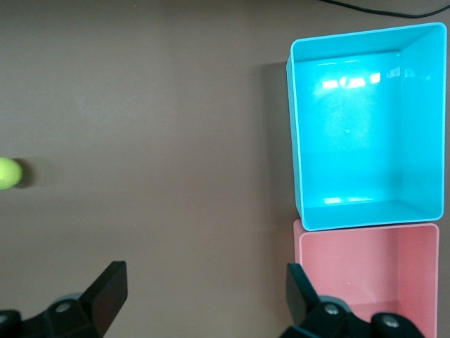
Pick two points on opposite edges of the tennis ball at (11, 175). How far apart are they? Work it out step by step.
Real size ≈ 5.6 cm
Edges: (11, 159), (11, 186)
Apparent size = 186 − 159 = 27 px
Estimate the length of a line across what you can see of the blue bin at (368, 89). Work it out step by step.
Real size ≈ 32.2 cm
Edges: (365, 32), (378, 224)
Apparent size = √((378 − 365)² + (224 − 32)²) = 192 px
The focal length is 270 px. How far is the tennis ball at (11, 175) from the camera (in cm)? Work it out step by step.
Depth = focal length × real size / apparent size = 270 × 5.6 / 27 = 56.0 cm
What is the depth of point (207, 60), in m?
0.540
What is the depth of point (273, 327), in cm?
61.2
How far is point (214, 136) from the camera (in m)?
0.560
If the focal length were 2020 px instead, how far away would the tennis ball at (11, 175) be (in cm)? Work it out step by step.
Depth = focal length × real size / apparent size = 2020 × 5.6 / 27 = 419.0 cm
